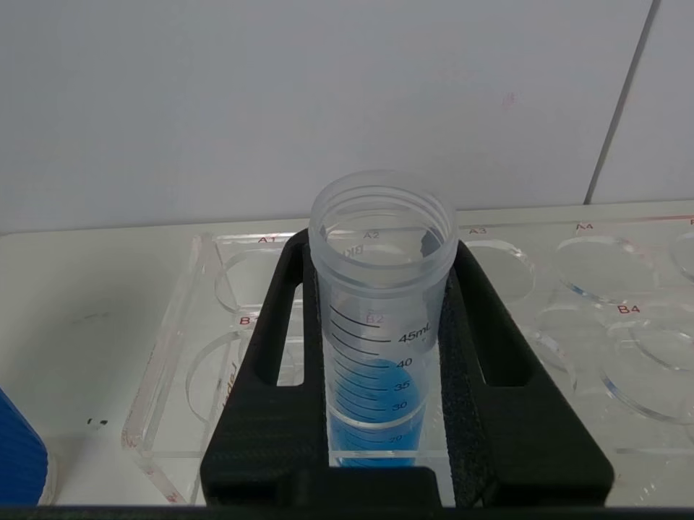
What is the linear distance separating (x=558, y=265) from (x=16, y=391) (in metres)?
0.277

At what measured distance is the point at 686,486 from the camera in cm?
16.9

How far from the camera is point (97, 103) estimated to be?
24.1cm

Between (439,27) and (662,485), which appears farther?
(439,27)

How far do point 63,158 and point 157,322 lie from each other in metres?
0.113

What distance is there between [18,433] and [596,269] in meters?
0.263

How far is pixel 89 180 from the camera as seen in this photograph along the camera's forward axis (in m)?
0.277

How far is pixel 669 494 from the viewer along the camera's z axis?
16.9 cm

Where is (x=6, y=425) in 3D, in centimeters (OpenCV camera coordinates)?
(-12.6, 6.2, 16.9)

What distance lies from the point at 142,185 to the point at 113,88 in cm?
6.2

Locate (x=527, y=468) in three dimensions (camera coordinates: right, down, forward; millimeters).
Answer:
(24, 28, 63)

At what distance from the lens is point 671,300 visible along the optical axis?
0.221 meters

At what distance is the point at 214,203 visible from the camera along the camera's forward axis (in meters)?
0.288

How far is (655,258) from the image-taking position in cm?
23.8

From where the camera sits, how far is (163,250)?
297 mm

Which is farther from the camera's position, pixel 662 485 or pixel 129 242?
pixel 129 242

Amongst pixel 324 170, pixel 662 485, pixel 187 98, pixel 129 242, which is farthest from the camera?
pixel 129 242
